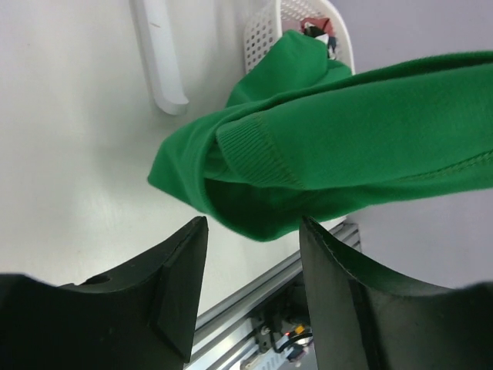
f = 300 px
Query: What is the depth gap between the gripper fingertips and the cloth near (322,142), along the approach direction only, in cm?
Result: ~0.5 centimetres
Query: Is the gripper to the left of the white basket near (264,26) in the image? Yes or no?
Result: yes
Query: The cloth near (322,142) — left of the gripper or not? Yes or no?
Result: no
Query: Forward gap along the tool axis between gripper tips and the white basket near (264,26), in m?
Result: ~0.348 metres
